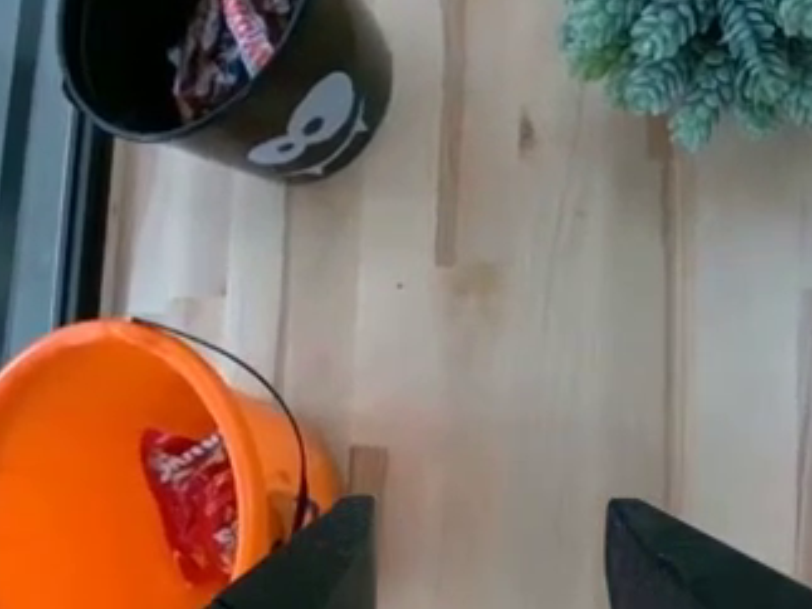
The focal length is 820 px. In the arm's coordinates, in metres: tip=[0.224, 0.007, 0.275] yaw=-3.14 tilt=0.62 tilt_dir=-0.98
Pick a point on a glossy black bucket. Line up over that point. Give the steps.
Glossy black bucket: pixel (325, 117)
Going straight down, the gripper lands at: (676, 524)
Gap right in the picture ≈ -0.152 m
Gap up in the picture ≈ 0.199 m
Picture right, in the arm's axes = (cos(yaw), sin(yaw)) = (cos(-3.14), sin(-3.14)) = (-1.000, -0.002)
Picture up, in the arm's axes = (-sin(yaw), cos(yaw)) = (0.002, -1.000)
Move = gap right · picture right + gap up · picture up = -0.152 · (-1.000, -0.002) + 0.199 · (0.002, -1.000) = (0.152, -0.199) m
New position = tip + move = (0.224, 0.007) + (0.152, -0.199) = (0.376, -0.192) m
Distance to move = √(0.152² + (-0.199)²) = 0.250 m
Already lined up (within 0.02 m)? 0.250 ≥ 0.02, so no
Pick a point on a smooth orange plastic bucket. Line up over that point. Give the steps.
Smooth orange plastic bucket: pixel (49, 547)
Going straight down, the gripper lands at: (676, 524)
Gap right in the picture ≈ -0.283 m
Gap up in the picture ≈ -0.011 m
Picture right, in the arm's axes = (cos(yaw), sin(yaw)) = (cos(-3.14), sin(-3.14)) = (-1.000, -0.002)
Picture up, in the arm's axes = (-sin(yaw), cos(yaw)) = (0.002, -1.000)
Move = gap right · picture right + gap up · picture up = -0.283 · (-1.000, -0.002) + (-0.011) · (0.002, -1.000) = (0.283, 0.012) m
New position = tip + move = (0.224, 0.007) + (0.283, 0.012) = (0.507, 0.019) m
Distance to move = √(0.283² + 0.012²) = 0.283 m
Already lined up (within 0.02 m)? 0.283 ≥ 0.02, so no
